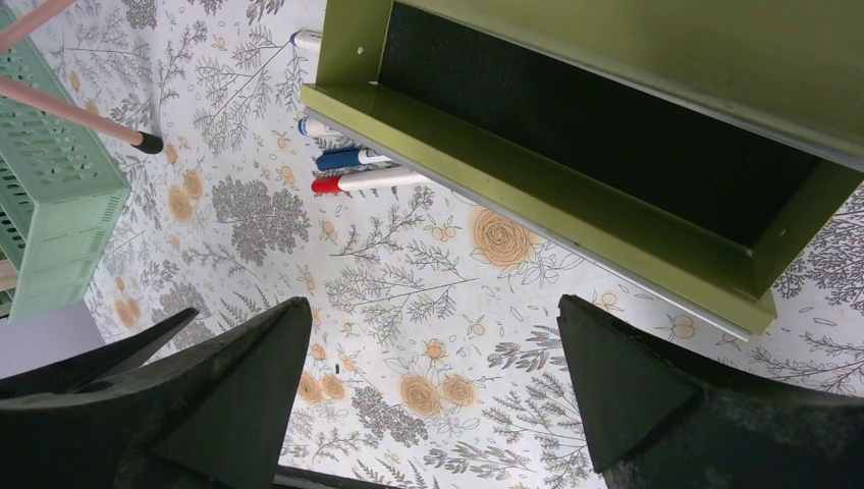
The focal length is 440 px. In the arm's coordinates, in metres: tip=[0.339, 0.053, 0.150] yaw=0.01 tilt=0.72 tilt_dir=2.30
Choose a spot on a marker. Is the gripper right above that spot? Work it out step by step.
Marker: pixel (391, 177)
Spot straight below the gripper: (555, 206)
Gap right in the picture ≈ -0.115 m
Gap up in the picture ≈ 0.008 m
Picture right, in the arm's axes = (cos(yaw), sin(yaw)) = (cos(0.01), sin(0.01)) = (1.000, 0.010)
Picture up, in the arm's axes = (-sin(yaw), cos(yaw)) = (-0.010, 1.000)
Move = gap right * picture right + gap up * picture up = -0.115 * (1.000, 0.010) + 0.008 * (-0.010, 1.000) = (-0.115, 0.007) m
New position = tip + move = (0.339, 0.053) + (-0.115, 0.007) = (0.224, 0.060) m
Distance to move = sqrt((-0.115)^2 + 0.007^2) = 0.115 m
Lined up (within 0.02 m)? 0.115 >= 0.02, so no
